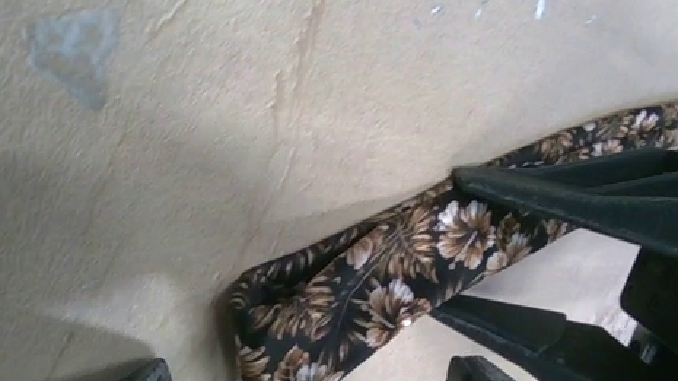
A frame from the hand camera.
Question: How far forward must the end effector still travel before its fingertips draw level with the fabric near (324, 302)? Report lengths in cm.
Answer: 2.2 cm along the approach axis.

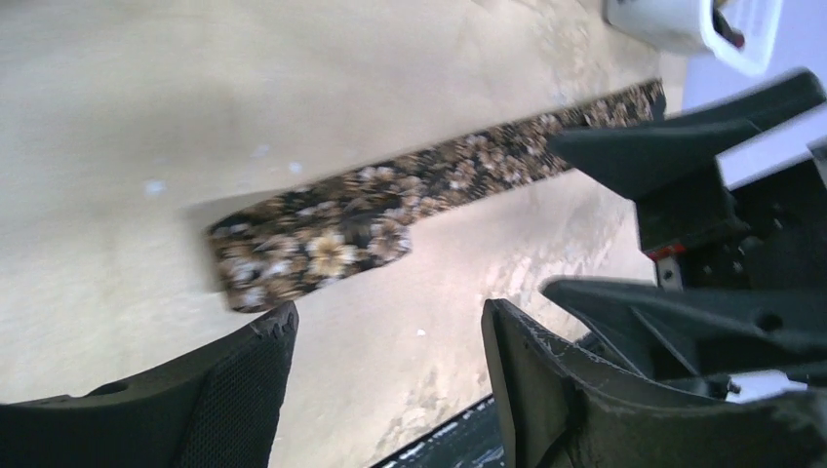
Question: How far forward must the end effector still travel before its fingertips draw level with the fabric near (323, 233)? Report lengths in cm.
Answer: 6.6 cm along the approach axis.

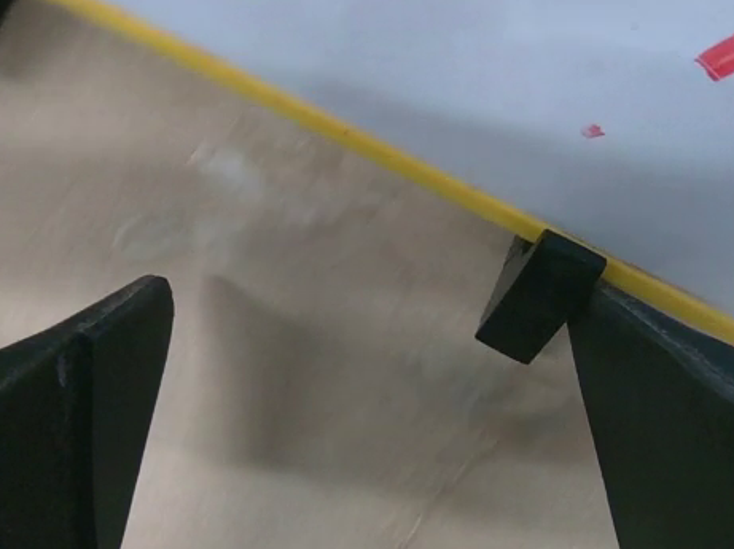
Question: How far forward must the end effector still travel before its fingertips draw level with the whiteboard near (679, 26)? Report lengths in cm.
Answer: 4.1 cm along the approach axis.

